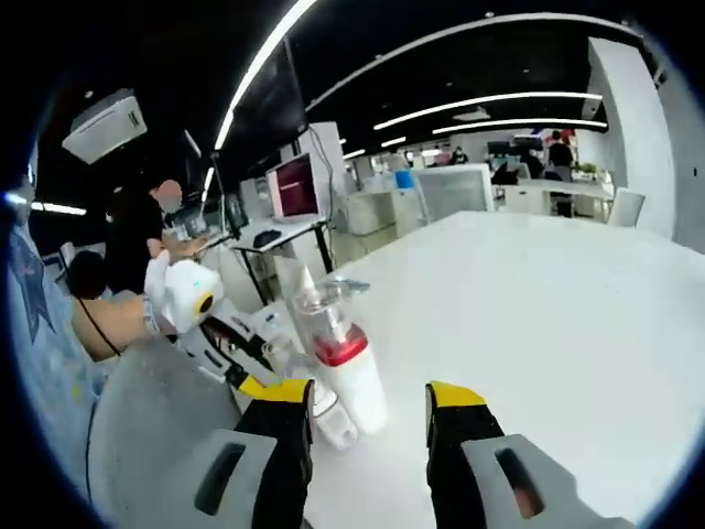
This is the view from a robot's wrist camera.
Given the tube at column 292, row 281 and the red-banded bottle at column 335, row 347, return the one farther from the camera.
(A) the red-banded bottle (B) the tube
(B)
